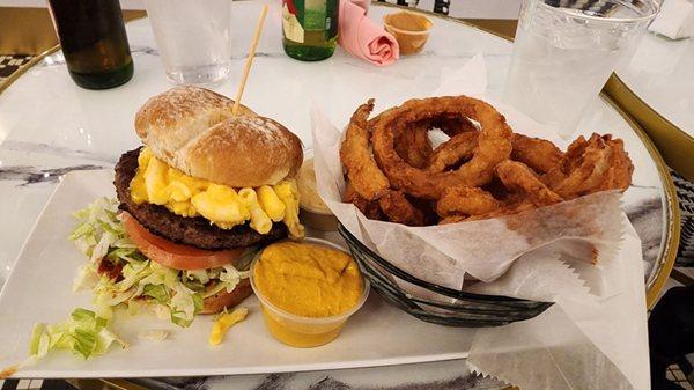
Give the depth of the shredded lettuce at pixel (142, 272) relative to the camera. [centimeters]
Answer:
Roughly 48.0 centimeters.
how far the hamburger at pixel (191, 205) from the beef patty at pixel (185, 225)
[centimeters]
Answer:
1.3 centimeters or so.
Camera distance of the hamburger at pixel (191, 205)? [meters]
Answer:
About 0.466 meters.
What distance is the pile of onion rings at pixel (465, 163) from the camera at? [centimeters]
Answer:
About 44.3 centimeters.
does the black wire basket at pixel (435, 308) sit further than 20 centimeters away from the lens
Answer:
yes
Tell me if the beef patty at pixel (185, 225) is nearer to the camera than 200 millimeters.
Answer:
no
